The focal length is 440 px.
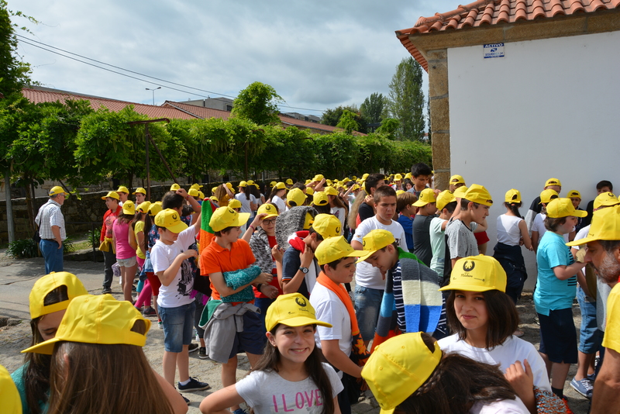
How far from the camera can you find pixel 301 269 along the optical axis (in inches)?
145

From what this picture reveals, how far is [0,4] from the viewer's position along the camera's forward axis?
40.5 ft

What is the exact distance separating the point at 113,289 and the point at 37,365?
6.68 meters

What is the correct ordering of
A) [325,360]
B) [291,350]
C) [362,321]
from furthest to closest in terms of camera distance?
[362,321] > [325,360] > [291,350]

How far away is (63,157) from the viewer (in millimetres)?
10703

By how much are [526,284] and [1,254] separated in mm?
13181

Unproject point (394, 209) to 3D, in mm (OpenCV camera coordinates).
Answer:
(865, 28, 4539)

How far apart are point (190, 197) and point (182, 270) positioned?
1461mm

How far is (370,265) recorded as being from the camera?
12.8 ft

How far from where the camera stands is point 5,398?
124cm

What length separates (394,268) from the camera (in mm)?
3217

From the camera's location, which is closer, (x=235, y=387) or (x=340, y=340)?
(x=235, y=387)

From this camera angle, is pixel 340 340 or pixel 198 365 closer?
pixel 340 340

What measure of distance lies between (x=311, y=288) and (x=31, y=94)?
29.7 m

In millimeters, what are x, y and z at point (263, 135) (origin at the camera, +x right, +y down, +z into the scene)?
(-1686, -2621, 16125)

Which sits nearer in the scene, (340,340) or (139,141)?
(340,340)

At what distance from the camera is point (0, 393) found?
1227mm

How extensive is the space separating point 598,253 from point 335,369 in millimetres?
1688

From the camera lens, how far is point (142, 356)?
5.57ft

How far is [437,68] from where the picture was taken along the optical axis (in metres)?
7.46

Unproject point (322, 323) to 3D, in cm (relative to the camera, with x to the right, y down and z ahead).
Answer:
(6, 61, 232)

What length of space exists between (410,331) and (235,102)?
71.8 ft

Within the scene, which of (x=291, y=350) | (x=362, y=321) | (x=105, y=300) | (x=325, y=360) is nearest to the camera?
(x=105, y=300)
